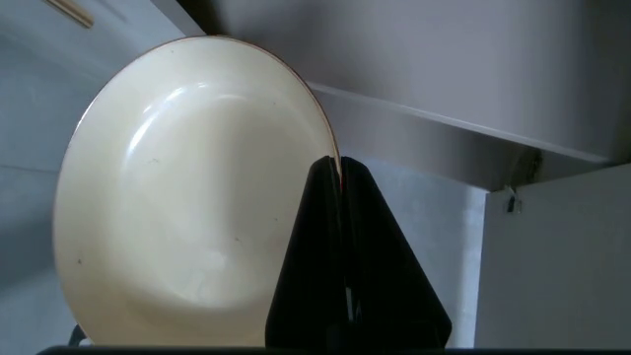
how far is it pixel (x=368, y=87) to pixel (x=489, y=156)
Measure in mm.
~343 mm
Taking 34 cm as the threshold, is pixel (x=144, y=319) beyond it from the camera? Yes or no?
No
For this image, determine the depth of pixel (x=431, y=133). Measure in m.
~0.586 m
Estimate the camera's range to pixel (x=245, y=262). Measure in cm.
~17.4 cm
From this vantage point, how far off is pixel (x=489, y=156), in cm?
~56.1 cm
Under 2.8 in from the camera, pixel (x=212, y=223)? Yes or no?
No
